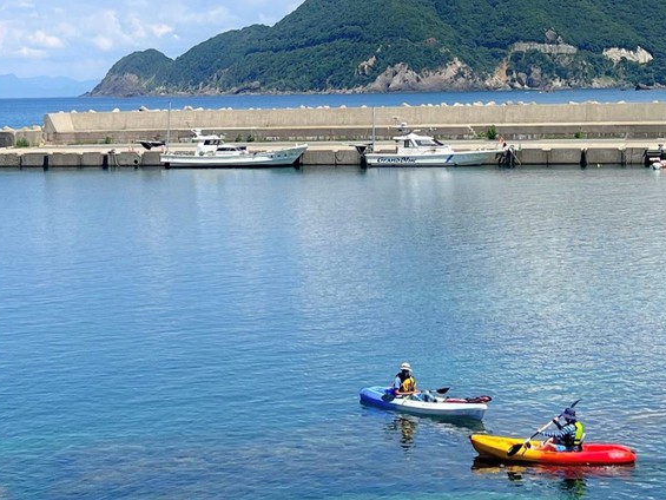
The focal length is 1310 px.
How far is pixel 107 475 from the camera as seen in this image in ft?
106

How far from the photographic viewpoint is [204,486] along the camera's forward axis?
1238 inches

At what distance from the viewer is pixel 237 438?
3539 cm

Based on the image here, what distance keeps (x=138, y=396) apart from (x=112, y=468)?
7.23 m

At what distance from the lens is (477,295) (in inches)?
2174

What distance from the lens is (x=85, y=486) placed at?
31.5 meters

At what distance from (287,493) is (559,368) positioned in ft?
45.8

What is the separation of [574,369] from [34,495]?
60.9 feet

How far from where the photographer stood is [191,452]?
34170mm

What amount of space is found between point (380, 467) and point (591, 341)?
49.2 ft

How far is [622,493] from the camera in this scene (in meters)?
30.7

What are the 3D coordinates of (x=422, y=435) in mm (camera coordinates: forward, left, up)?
(36072, -2477, -5142)

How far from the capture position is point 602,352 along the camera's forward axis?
44.1m

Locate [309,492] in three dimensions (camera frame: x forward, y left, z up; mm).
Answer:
(31200, 563, -5805)

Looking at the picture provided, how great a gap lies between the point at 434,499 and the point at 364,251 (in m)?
38.6

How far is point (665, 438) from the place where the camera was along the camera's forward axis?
3447 centimetres

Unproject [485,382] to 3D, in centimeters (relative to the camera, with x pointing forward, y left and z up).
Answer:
(4063, -473, -414)
